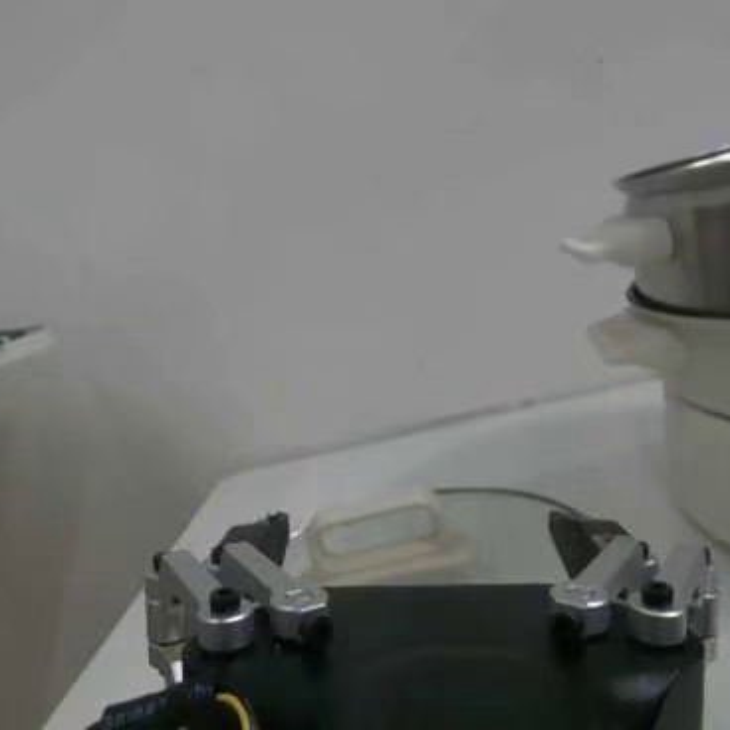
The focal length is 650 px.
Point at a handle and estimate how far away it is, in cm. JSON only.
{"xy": [629, 243], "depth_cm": 34.3}
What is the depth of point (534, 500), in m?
0.500
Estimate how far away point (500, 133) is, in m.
0.643
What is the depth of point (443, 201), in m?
0.664
